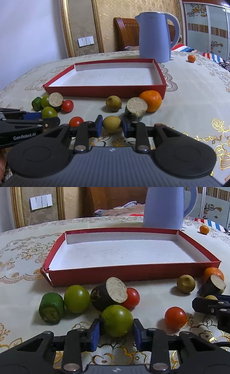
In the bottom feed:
closer one (the blue kettle at (164, 198), the cut stub at (117, 292)): cut stub
more remote of the red tray at (128, 273) and the headboard at (114, 189): headboard
sensor-to-green tomato at (117, 320) distance (centimetres): 13.7
closer to viewer the spot at (138, 317) vs the tablecloth at (6, 273): spot at (138, 317)
camera depth of the spot at (79, 300) (centimetres): 17.4
